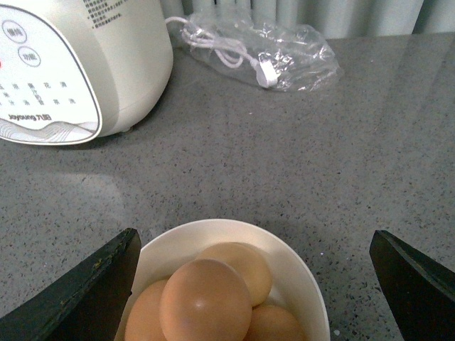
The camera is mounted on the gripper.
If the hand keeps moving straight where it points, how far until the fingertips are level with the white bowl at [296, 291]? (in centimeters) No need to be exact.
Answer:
3 centimeters
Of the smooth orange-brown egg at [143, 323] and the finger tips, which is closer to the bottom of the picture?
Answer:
the smooth orange-brown egg at [143, 323]
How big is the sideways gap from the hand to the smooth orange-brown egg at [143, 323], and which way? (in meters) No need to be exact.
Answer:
0.05 meters to the left
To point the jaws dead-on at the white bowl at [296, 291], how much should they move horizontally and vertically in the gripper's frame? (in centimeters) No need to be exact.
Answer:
3 centimeters to the right, then 7 centimeters down
